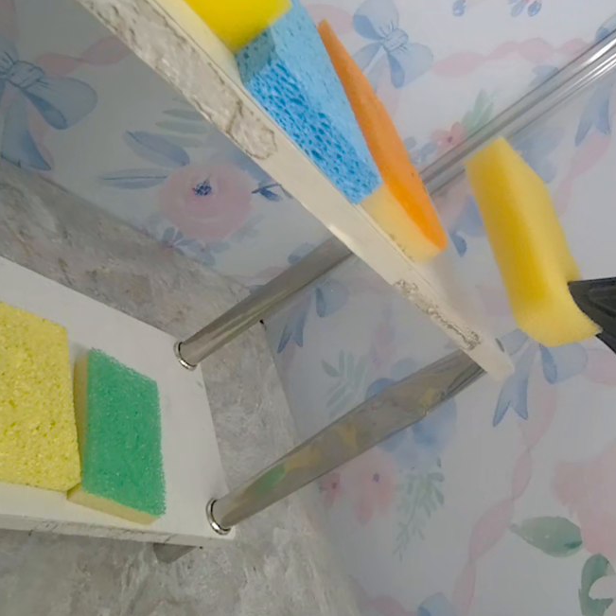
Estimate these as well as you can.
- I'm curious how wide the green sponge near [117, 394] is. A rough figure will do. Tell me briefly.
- roughly 6 cm
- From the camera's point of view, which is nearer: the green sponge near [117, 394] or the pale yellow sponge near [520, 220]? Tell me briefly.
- The pale yellow sponge, it seems.
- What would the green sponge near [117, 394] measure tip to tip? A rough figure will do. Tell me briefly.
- Maybe 12 cm.
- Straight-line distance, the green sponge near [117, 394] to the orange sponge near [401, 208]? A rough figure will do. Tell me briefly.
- approx 30 cm
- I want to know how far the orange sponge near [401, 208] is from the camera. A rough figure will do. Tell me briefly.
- Depth: 30 cm.
